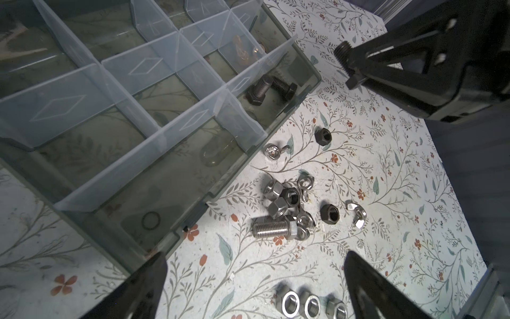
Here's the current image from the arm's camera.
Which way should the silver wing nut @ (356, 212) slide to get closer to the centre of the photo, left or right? left
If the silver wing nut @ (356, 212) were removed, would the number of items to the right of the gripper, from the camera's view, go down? yes
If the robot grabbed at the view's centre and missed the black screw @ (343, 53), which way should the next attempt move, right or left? right
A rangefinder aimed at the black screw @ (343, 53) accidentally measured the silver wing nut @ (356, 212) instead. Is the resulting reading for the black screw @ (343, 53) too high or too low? too high
